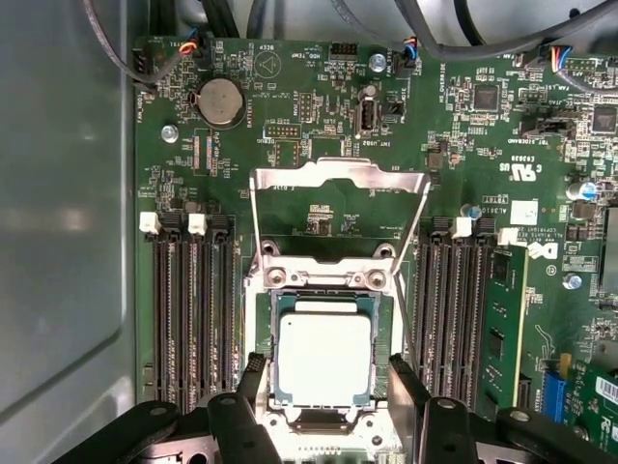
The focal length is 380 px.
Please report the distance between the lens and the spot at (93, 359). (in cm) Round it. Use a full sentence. Measured from the camera, the spot at (93, 359) is 15 cm away.
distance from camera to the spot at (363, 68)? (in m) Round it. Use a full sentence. The spot at (363, 68) lies at roughly 0.18 m from the camera.
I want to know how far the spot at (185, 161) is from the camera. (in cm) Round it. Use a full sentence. The distance from the camera to the spot at (185, 161) is 18 cm.
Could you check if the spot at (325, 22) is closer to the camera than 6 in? no
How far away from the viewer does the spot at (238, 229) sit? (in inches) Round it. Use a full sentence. The distance from the camera to the spot at (238, 229) is 7 in.
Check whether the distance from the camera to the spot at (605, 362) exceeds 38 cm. no
